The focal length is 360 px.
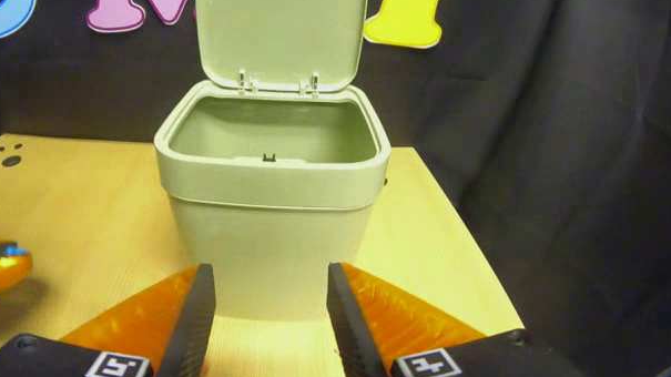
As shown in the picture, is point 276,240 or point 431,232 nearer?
point 276,240

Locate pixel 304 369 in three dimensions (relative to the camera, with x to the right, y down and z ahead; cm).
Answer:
(-2.3, 24.7, 37.1)

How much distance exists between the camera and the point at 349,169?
10.49 inches

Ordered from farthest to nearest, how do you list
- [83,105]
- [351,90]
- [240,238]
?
1. [83,105]
2. [351,90]
3. [240,238]

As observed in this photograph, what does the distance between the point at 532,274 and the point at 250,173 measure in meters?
0.81

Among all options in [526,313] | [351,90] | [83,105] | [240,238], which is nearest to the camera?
[240,238]

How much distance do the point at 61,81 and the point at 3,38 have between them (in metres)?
0.18

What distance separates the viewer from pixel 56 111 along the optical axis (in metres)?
0.60

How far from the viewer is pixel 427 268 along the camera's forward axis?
53.3cm

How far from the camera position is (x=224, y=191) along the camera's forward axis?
10.58 inches

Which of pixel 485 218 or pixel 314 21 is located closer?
pixel 314 21

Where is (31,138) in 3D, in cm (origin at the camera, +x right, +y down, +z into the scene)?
(-79.1, -10.7, 67.7)

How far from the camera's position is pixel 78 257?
0.44 m

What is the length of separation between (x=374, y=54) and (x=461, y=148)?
372 mm

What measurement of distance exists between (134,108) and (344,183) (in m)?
0.58

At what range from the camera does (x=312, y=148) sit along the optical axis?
1.643 ft

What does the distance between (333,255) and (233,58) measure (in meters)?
0.28

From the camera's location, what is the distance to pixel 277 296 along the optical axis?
0.37 metres

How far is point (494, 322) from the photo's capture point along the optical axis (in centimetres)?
44.1

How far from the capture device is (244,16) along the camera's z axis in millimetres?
341

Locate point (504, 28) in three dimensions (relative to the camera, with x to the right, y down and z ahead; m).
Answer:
(0.364, -0.339, 0.600)

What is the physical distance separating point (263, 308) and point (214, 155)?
0.24 meters

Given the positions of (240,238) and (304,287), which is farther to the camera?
(304,287)
